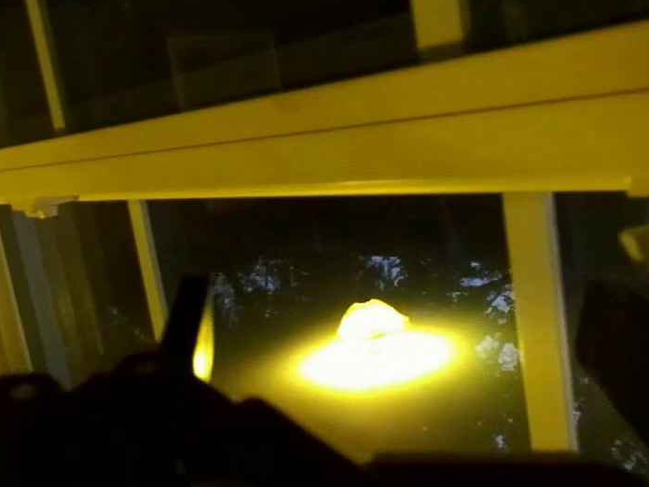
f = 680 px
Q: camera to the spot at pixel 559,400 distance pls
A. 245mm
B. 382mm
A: A. 245mm
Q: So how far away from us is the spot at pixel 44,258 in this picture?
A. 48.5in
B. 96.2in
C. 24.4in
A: C. 24.4in
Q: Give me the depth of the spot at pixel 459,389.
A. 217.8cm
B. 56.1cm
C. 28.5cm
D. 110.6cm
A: C. 28.5cm
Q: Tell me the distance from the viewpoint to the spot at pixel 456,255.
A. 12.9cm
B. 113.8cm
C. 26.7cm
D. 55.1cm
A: C. 26.7cm
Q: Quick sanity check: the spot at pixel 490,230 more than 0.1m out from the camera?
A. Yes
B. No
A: A. Yes
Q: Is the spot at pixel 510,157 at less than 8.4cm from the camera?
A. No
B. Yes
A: A. No
